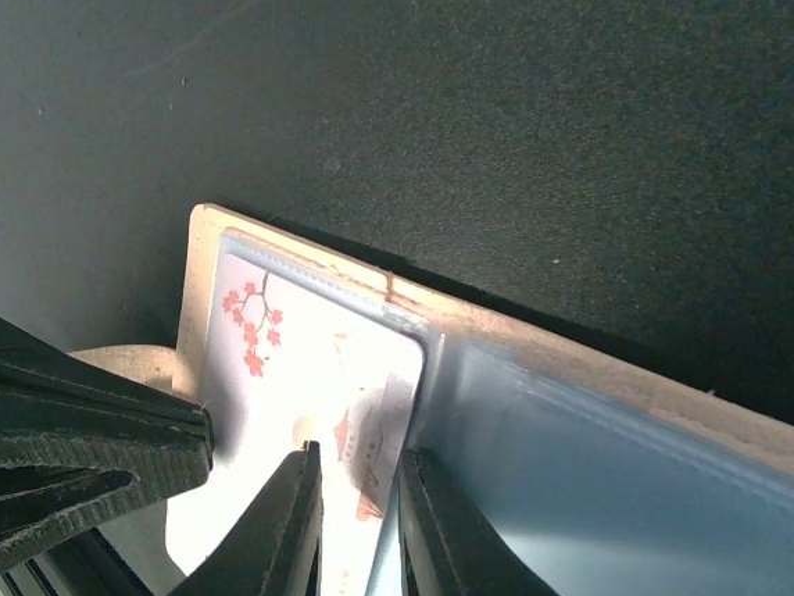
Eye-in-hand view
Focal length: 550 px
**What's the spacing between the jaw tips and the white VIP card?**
0.025 m

